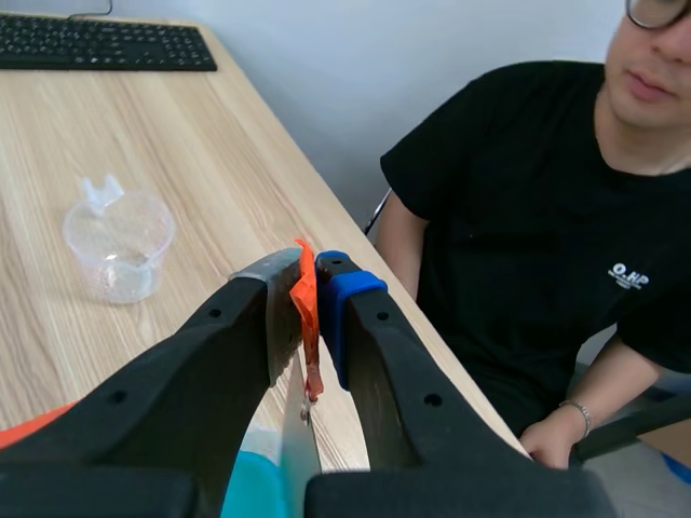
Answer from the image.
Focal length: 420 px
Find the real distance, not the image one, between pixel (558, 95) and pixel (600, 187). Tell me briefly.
Straight line: 13.5 cm.
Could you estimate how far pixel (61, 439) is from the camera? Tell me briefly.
Pixel (61, 439) sits about 5.5 cm away.
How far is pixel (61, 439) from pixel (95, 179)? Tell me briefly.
About 55.7 cm, straight-line.
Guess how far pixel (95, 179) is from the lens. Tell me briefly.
About 52.0 cm from the camera.
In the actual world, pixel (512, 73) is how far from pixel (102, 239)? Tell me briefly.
Estimated: 58.0 cm.
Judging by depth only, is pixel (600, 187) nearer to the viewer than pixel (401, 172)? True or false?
True
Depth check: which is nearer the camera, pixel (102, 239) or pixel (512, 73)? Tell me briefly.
That would be pixel (102, 239).
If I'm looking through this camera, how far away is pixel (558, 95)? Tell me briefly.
Somewhere near 56.1 cm.
